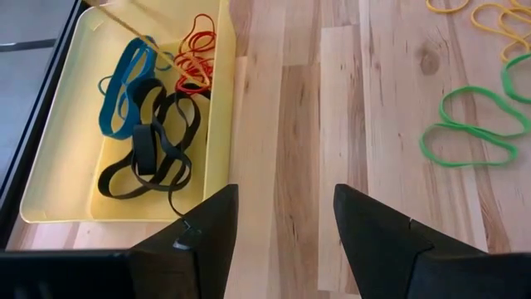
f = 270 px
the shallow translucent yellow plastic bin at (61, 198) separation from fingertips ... 29 cm
